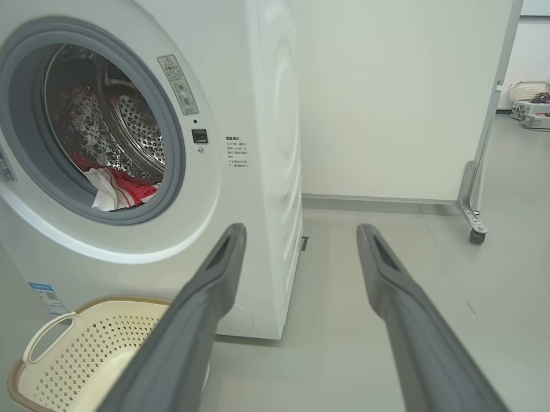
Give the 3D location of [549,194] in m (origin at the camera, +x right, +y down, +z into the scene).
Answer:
(1.170, -0.050, 1.120)

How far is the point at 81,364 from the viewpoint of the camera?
54.5 centimetres

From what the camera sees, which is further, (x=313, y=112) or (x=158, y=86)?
(x=313, y=112)

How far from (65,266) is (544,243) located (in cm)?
130.2

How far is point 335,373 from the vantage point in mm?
545

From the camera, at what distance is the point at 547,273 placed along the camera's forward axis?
73.3 centimetres

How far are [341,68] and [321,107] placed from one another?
127 mm

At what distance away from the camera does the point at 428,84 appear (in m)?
0.804

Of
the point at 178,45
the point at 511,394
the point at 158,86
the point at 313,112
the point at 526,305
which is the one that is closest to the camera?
the point at 178,45

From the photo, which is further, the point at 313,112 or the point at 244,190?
the point at 313,112

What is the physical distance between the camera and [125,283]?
22.49 inches

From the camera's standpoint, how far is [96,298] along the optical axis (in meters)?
0.613

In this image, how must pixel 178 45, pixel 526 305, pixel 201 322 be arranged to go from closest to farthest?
pixel 201 322 < pixel 178 45 < pixel 526 305

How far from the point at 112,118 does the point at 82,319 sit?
462 mm

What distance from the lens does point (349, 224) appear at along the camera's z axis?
1006 mm

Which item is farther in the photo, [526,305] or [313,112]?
[313,112]

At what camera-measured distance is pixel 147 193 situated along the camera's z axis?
0.554 metres

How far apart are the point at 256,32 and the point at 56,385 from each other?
650 mm

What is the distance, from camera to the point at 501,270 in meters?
0.760

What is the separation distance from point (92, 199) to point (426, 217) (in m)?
1.025

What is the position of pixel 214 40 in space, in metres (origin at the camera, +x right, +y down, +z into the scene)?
(-0.070, -0.193, 0.333)

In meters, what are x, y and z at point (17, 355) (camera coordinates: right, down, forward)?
(-0.562, 0.325, 0.622)

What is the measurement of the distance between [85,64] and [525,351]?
43.16 inches
